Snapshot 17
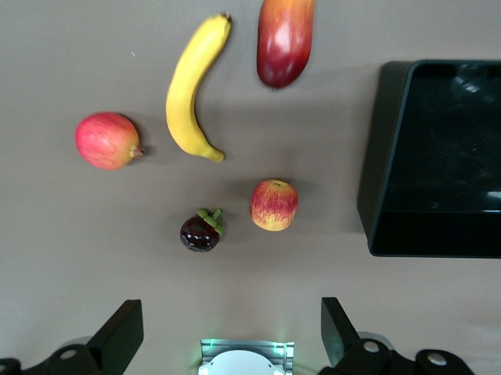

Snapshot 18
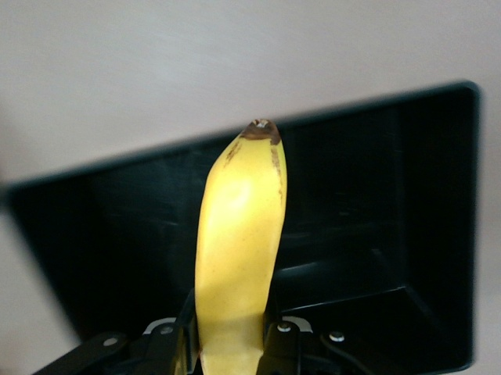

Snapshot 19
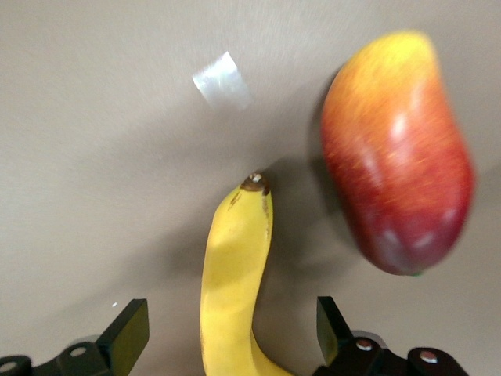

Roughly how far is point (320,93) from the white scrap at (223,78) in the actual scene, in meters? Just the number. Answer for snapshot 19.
0.055

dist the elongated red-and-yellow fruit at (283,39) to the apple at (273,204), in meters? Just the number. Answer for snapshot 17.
0.205

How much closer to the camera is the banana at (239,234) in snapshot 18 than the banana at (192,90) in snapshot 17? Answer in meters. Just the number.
0.259

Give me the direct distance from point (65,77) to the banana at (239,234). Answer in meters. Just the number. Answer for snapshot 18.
0.249

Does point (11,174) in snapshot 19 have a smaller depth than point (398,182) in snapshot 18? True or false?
True

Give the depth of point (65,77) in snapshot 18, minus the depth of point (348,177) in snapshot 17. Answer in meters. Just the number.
-0.192

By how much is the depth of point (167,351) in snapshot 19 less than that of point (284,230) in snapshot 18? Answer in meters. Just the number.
0.101

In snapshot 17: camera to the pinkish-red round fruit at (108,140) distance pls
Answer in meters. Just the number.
0.384

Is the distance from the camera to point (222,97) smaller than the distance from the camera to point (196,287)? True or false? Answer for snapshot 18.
False

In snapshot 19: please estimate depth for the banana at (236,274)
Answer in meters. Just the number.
0.165

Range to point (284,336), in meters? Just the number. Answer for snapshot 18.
0.112

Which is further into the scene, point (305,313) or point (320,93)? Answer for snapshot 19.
point (305,313)

